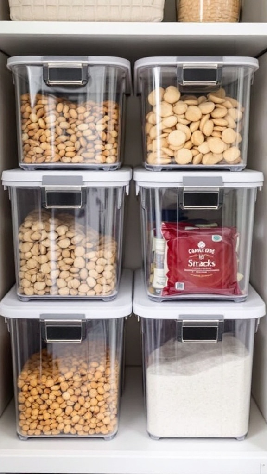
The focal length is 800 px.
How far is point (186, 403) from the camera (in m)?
1.345
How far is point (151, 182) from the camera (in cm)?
131.7
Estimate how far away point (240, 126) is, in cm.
131.5
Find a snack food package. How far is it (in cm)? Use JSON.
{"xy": [200, 260], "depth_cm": 133.1}
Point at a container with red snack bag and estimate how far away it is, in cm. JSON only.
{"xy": [197, 232], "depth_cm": 132.8}
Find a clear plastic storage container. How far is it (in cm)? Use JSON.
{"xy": [197, 364], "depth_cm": 134.6}
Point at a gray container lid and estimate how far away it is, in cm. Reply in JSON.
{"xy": [191, 62], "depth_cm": 129.9}
